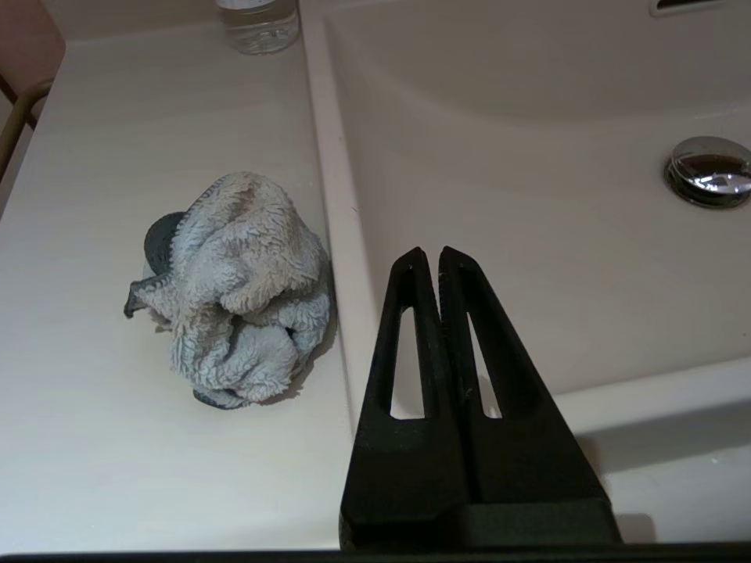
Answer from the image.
Input: Suppose the chrome drain plug and a cup placed at the exact middle of the image trade positions. Which way does the cup travel, right or left?
Output: right
Input: Nudging the chrome drain plug so it sits further from the image's vertical centre line means moving it which way, right or left?
Output: right
